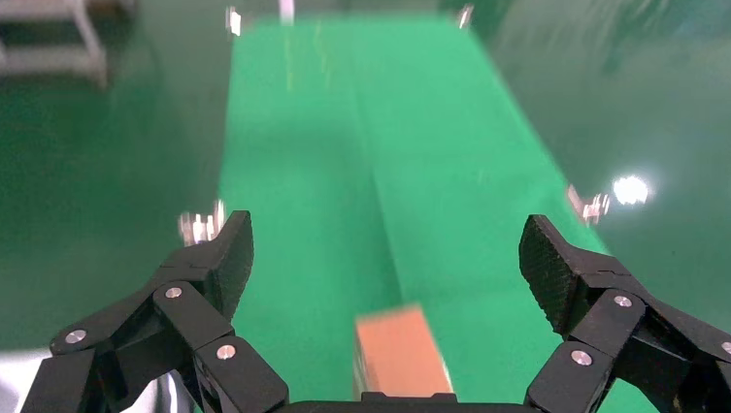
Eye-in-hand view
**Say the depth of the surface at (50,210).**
about 138.8 centimetres

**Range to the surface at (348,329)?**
about 55.3 centimetres

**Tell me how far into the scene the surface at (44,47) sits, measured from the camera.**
about 182.7 centimetres

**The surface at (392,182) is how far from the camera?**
about 71.2 centimetres

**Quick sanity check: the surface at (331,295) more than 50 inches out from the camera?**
nope

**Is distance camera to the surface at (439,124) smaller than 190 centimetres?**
yep

